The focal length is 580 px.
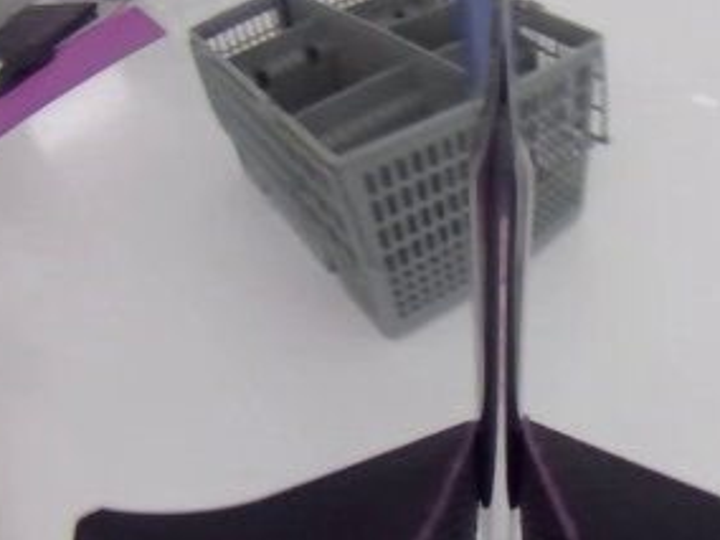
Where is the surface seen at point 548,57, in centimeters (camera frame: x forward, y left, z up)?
(27.9, -9.5, 11.4)

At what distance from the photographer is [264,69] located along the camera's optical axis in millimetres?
333

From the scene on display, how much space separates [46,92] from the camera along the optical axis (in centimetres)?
68.4

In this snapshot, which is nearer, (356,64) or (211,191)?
(356,64)

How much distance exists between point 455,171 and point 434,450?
0.177 m

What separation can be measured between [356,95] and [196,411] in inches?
7.06

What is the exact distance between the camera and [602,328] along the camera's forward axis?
0.891ft

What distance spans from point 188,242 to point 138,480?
17.0cm

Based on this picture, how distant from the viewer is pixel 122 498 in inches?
10.55

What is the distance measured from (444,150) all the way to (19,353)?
0.328 meters

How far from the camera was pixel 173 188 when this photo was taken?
438 mm

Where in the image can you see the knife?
(498, 211)

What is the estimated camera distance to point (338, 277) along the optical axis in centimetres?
33.4

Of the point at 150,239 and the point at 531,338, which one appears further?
the point at 150,239

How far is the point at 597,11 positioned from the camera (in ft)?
1.710

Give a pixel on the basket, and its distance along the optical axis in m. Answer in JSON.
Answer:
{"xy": [353, 110], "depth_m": 0.265}

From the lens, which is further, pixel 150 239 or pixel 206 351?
pixel 150 239

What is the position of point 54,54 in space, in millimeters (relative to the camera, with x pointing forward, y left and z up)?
(779, 504, 329)

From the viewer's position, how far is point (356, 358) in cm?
29.4
